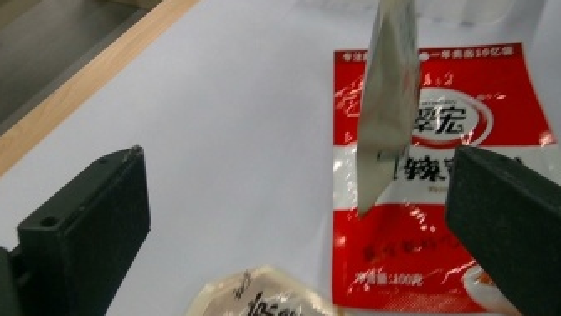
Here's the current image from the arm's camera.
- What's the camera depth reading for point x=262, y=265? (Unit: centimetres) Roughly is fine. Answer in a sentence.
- Relative to the camera, point x=262, y=265 sits at a depth of 25 cm.
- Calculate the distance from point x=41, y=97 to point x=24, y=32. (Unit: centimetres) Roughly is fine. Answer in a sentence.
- Between point x=41, y=97 and point x=24, y=32, the distance is 59 cm.
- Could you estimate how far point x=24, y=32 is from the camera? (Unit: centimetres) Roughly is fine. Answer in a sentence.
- In camera coordinates, point x=24, y=32 has a depth of 169 cm.
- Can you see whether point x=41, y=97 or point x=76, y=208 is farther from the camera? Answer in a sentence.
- Between point x=41, y=97 and point x=76, y=208, the more distant from the lens is point x=41, y=97.
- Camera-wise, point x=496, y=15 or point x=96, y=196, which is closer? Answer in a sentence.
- Between point x=496, y=15 and point x=96, y=196, the one closer to the camera is point x=96, y=196.
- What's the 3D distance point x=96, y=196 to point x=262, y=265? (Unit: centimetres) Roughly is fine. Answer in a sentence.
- The estimated distance from point x=262, y=265 to point x=96, y=196 is 19 cm.
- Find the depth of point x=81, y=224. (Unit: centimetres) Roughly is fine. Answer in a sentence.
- Relative to the camera, point x=81, y=224 sits at a depth of 6 cm.
